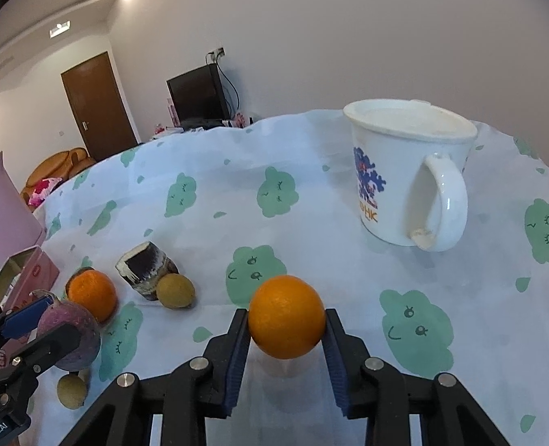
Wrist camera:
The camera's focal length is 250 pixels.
| the surface at (145, 120) distance from viewpoint | 305 centimetres. |
| the surface at (130, 113) distance from viewpoint | 340 centimetres. |
| the surface at (478, 364) distance from viewpoint | 9 centimetres. |
